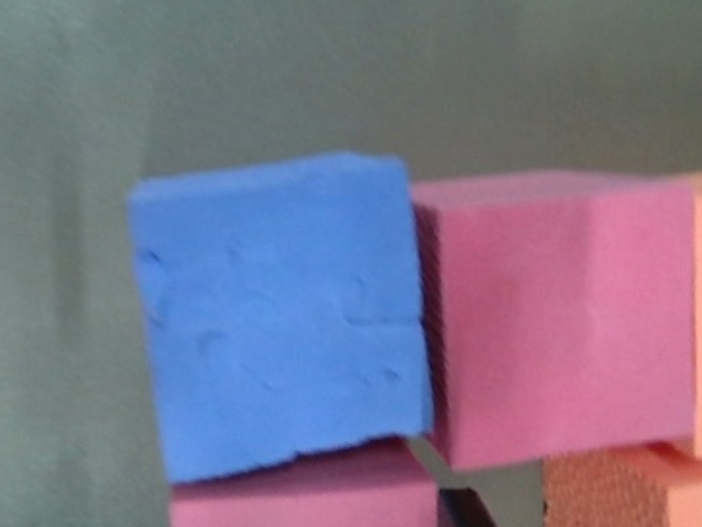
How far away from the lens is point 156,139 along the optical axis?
0.664 ft

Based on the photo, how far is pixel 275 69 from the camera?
0.679 feet

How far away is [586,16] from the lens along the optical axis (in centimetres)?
22.6

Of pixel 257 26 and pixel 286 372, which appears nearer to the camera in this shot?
pixel 286 372

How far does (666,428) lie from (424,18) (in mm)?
123

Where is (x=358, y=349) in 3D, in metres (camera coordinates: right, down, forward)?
(0.001, 0.017, 0.158)

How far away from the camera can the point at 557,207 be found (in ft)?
0.533

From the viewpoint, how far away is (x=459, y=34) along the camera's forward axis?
0.715 ft

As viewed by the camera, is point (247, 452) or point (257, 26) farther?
point (257, 26)

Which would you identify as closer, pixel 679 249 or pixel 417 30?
pixel 679 249

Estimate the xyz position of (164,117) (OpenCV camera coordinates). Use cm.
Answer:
(-5.2, -4.0, 20.2)

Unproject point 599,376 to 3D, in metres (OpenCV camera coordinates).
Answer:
(0.053, 0.024, 0.171)

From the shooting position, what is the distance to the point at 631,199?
16.6 centimetres

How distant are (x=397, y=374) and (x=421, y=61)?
0.325 feet

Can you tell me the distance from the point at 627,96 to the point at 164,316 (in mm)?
159

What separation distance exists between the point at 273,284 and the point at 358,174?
2.8cm

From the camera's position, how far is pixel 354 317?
0.513 ft

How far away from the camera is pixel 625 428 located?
6.90 inches

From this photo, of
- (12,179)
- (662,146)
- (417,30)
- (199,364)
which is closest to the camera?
(199,364)

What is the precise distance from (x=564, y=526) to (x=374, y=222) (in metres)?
0.132

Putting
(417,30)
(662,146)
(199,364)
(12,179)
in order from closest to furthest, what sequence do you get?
1. (199,364)
2. (12,179)
3. (417,30)
4. (662,146)

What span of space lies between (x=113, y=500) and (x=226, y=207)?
0.378 ft

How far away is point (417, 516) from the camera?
0.163 m
